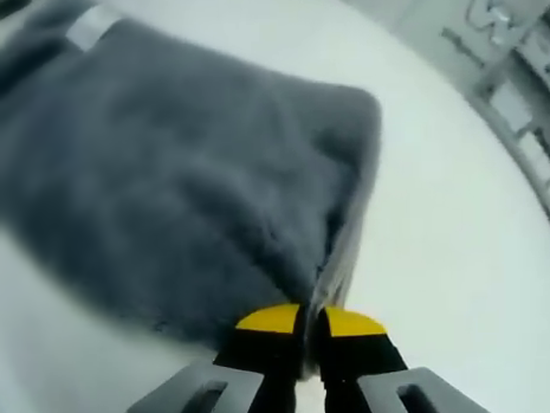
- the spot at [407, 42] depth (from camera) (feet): 6
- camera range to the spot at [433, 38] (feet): 6
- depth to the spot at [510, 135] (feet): 4
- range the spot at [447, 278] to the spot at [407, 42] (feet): 9
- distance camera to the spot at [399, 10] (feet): 6
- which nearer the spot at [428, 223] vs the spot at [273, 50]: spot at [428, 223]
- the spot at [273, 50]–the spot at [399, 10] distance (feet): 9
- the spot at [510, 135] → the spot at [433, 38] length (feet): 4
